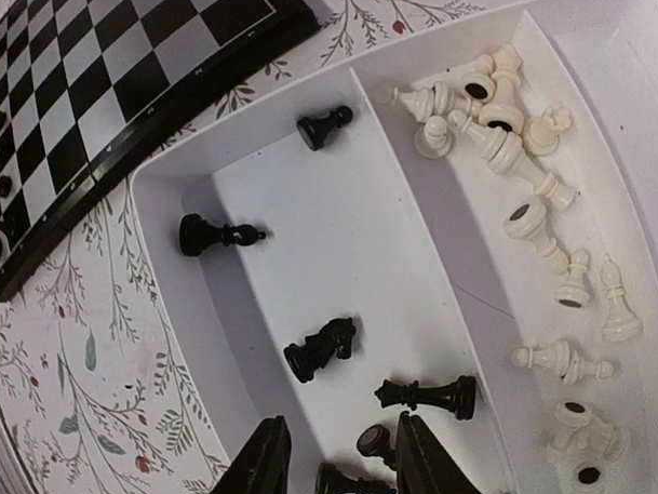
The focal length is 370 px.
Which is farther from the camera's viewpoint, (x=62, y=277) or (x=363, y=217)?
(x=62, y=277)

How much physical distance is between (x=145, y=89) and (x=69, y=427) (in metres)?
0.220

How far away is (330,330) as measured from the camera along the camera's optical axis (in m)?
0.149

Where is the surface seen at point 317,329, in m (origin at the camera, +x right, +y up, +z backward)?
(-0.005, -0.035, -0.156)

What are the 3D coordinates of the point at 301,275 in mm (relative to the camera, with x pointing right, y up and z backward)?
(-12, -12, -158)

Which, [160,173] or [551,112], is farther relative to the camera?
[160,173]

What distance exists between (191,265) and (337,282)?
2.65 inches

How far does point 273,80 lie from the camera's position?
16.9 cm

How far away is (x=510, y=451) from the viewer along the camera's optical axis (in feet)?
0.441

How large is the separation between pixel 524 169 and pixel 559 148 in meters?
0.026

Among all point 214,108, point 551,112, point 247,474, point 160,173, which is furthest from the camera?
point 214,108

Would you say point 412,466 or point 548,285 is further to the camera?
point 548,285

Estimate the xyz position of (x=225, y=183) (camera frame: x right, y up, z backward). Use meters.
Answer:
(-0.049, 0.030, -0.168)

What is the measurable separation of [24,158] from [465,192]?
0.267m

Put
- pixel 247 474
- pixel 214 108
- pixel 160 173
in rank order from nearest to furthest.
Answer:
pixel 247 474 < pixel 160 173 < pixel 214 108

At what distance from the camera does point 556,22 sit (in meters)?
0.128

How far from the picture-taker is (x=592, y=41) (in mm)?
136

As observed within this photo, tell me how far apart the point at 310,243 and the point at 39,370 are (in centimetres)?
21.7

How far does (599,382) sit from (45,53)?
0.392m

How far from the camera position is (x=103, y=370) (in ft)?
0.593

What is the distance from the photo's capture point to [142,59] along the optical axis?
0.548 ft

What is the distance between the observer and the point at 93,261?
0.185 metres

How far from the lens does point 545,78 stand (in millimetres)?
129
